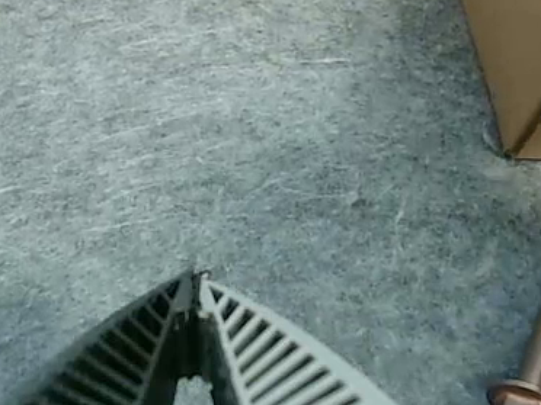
| the spot at pixel (x=227, y=109) depth from viewpoint | 23.3cm |
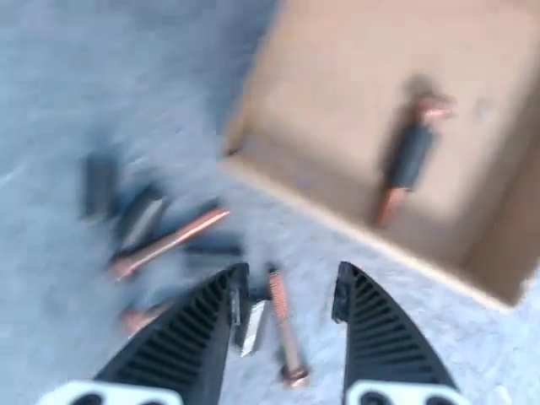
| the cardboard box at (x=337, y=126) depth from viewpoint | 20.8cm |
